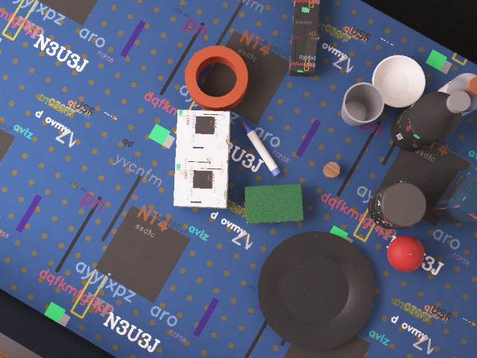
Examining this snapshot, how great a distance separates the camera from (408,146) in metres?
1.247

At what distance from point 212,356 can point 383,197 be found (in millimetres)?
429

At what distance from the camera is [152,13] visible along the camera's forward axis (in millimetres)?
1320

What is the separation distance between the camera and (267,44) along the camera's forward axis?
1313mm

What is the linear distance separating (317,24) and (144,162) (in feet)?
1.351

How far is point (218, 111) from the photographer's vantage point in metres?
1.239

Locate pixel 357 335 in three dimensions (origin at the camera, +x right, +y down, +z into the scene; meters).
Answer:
(0.219, 0.289, 1.269)

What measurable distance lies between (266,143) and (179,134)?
17.0 cm

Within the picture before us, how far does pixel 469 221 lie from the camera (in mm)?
1152

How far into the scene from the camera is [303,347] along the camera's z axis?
1253mm

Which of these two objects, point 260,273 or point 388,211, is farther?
point 260,273

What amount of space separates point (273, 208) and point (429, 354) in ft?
1.291

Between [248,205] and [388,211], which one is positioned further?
[248,205]

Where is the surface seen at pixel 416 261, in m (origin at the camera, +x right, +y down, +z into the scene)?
(0.315, 0.146, 1.222)

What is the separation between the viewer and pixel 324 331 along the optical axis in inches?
49.61

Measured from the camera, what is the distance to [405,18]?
1880 millimetres
